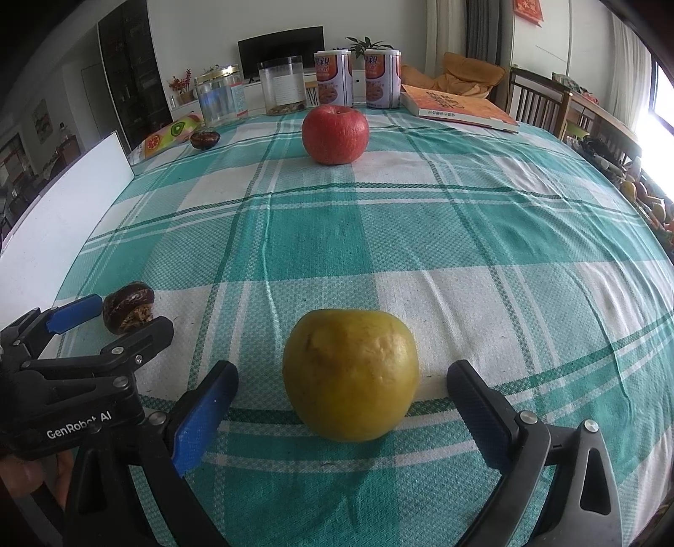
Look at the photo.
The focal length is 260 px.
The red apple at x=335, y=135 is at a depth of 20.2 cm.
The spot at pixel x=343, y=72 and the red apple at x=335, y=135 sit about 25.8 cm from each other.
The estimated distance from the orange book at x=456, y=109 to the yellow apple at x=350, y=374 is 45.7 cm.
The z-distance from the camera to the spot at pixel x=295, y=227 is 18.0 cm.
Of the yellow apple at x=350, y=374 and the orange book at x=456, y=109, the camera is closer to the yellow apple.
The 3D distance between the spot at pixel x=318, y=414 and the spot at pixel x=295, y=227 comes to 13.6 cm.
